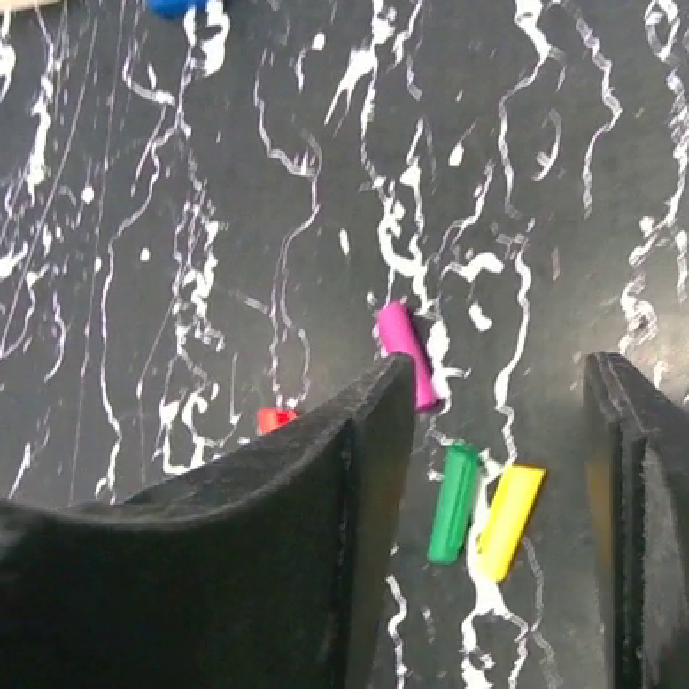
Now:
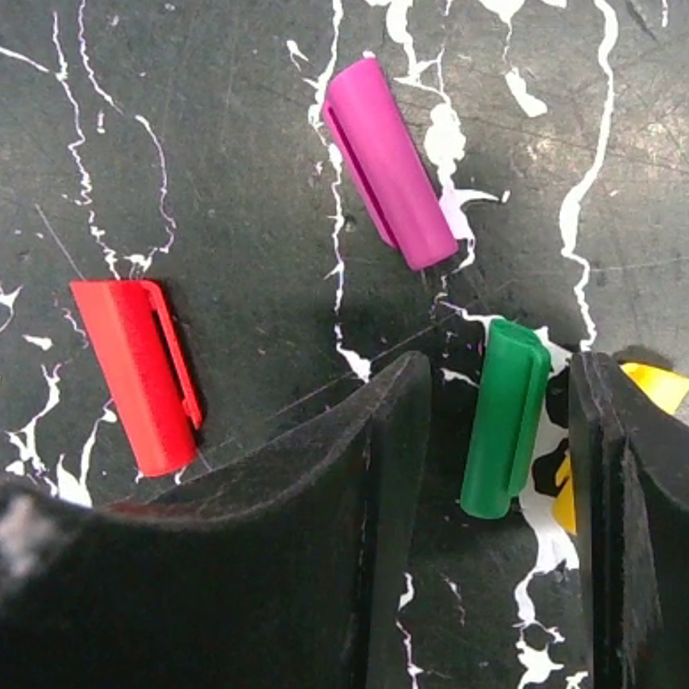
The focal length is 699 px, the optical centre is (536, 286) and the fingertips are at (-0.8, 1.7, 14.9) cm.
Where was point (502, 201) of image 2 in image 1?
[464, 377]
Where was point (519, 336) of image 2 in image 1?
[464, 447]
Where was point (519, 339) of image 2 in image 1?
[464, 448]
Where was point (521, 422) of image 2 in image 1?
[460, 502]
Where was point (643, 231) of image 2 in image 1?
[543, 393]
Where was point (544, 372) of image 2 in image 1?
[477, 474]
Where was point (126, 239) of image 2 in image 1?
[287, 391]
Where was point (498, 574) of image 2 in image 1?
[452, 610]
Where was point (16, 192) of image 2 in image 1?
[246, 368]
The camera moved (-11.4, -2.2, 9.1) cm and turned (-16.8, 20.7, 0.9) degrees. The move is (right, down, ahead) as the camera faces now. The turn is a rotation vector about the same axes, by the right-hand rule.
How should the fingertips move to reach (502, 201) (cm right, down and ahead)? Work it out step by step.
Same point in image 1: (464, 377)
Lens distortion: small
Without the rotation = (464, 377) rotated by (16.8, -20.7, -0.9) degrees = (183, 170)
Shift in x = 183 - 502 = -319 px
Pixels from centre = 183 - 536 = -353 px
Depth = (focal length * move right - pixels from centre * move ahead) / shift = (699 * (-11.4) - (-353) * 9.1) / (-319) = (-7968.6 - (-3212.3)) / (-319) = -4756.3 / (-319) = 14.9 cm
Right of the camera = (x - centre x) * depth / focal length = (502 - 536) * 14.9 / 699 = -0.7 cm
Down from the camera = (y - centre y) * depth / focal length = (201 - 286) * 14.9 / 699 = -1.8 cm
From the fingertips = (right, down, depth) - fingertips = (-0.7, -1.8, 14.9) - (-0.8, 1.7, 14.9) = (0.1, -3.5, 0.0) cm
If I closed now, would that point be between the fingertips? no
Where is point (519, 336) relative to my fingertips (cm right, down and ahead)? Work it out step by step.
Same point in image 1: (464, 447)
Lens distortion: small
Without the rotation = (464, 447) rotated by (16.8, -20.7, -0.9) degrees = (191, 246)
Shift in x = 191 - 519 = -328 px
Pixels from centre = 191 - 536 = -345 px
Depth = (focal length * move right - pixels from centre * move ahead) / shift = (699 * (-11.4) - (-345) * 9.1) / (-328) = (-7968.6 - (-3139.5)) / (-328) = -4829.1 / (-328) = 14.7 cm
Right of the camera = (x - centre x) * depth / focal length = (519 - 536) * 14.7 / 699 = -0.4 cm
Down from the camera = (y - centre y) * depth / focal length = (336 - 286) * 14.7 / 699 = 1.1 cm
From the fingertips = (right, down, depth) - fingertips = (-0.4, 1.1, 14.7) - (-0.8, 1.7, 14.9) = (0.4, -0.6, -0.2) cm
If I closed now, would that point be between the fingertips? yes
